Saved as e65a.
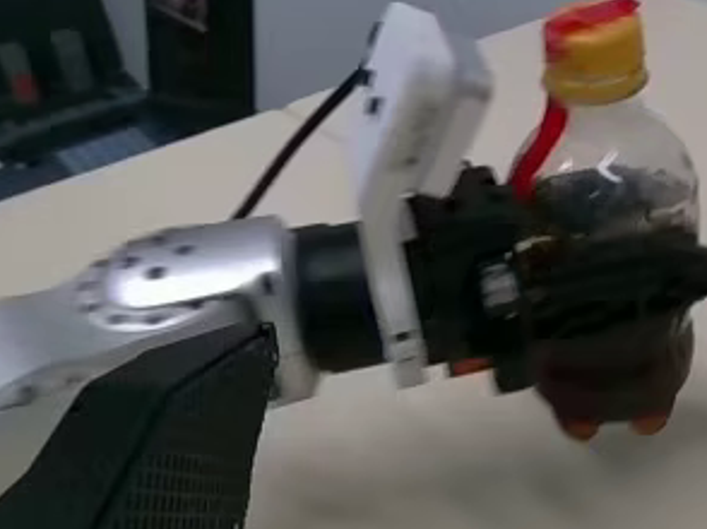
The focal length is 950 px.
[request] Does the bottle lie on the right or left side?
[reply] right
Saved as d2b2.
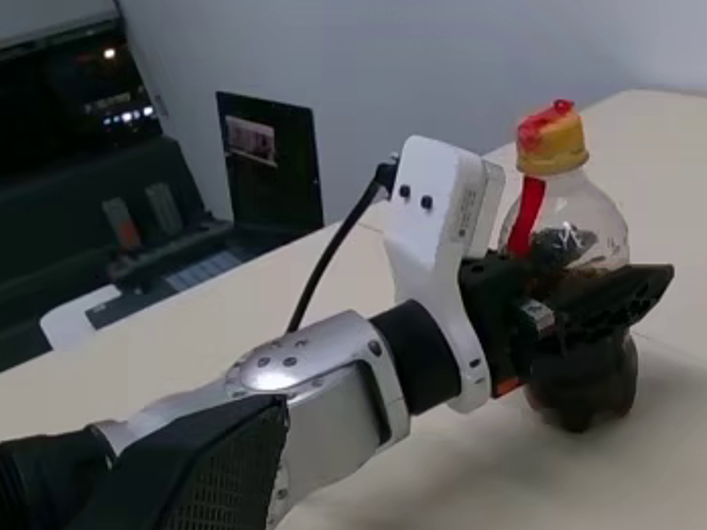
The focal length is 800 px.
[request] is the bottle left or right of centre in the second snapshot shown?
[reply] right
